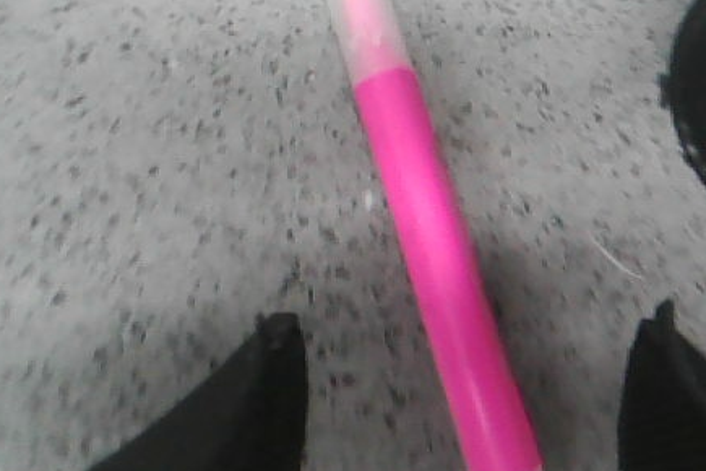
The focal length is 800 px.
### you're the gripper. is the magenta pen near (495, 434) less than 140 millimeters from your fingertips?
yes

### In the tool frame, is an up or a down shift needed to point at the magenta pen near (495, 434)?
down

